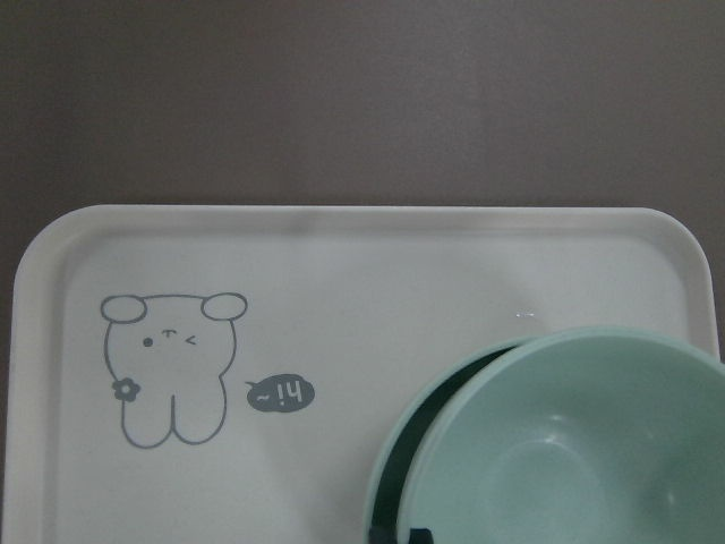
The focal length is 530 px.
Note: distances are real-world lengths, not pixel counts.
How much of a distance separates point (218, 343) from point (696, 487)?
19.3 centimetres

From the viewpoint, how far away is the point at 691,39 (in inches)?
11.04

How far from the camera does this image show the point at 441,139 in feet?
0.828

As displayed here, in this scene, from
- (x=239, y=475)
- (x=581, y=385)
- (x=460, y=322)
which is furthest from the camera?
(x=460, y=322)

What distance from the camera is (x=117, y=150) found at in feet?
0.755

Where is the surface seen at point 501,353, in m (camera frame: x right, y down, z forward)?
(0.063, 0.036, 0.242)

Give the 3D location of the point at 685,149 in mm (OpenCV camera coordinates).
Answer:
(167, -65, 271)

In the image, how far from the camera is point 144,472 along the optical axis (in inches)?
8.40

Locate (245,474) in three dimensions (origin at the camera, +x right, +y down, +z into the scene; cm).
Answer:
(-4.9, 8.3, 21.9)

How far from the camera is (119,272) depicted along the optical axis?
22.3 cm

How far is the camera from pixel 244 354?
226mm

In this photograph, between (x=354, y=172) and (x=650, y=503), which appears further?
(x=354, y=172)

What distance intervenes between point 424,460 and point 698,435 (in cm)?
9.9

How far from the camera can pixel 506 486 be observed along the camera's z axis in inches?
8.10

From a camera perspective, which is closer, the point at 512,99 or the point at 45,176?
the point at 45,176

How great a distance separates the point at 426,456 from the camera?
0.185 m

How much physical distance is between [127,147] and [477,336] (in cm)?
17.7

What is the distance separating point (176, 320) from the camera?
0.733 feet

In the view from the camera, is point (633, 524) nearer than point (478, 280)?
Yes

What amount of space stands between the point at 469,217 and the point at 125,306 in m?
0.157

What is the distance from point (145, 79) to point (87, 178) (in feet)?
0.168

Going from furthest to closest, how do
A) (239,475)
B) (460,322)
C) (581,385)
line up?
(460,322) > (239,475) > (581,385)

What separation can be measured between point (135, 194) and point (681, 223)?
10.03 inches
